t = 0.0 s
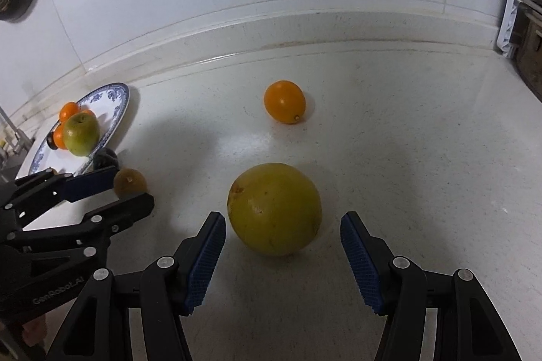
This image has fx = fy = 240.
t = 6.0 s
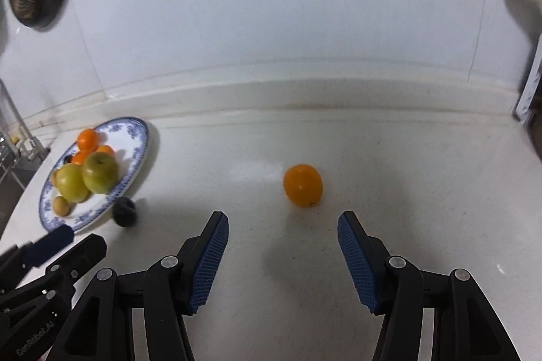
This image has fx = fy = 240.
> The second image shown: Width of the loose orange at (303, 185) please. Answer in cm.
3.2
